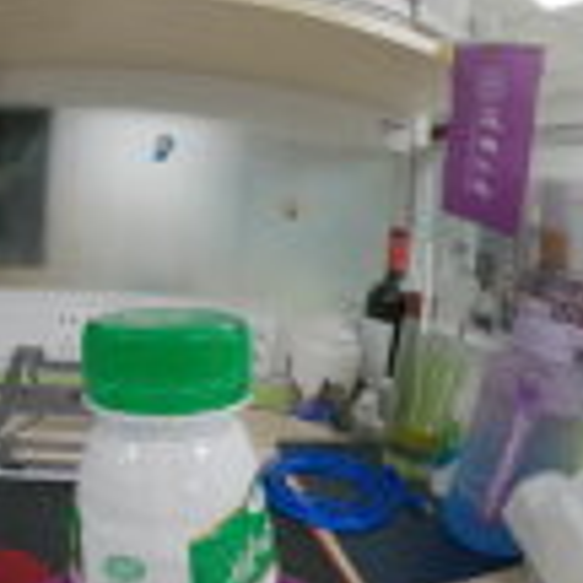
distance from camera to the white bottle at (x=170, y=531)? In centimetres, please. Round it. 8 cm
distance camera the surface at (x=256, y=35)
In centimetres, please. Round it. 48 cm
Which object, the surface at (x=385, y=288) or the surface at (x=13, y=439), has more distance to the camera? the surface at (x=385, y=288)
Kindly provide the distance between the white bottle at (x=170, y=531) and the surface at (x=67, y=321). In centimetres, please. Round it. 59 cm
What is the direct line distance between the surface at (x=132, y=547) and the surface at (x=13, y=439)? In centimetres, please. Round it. 45 cm
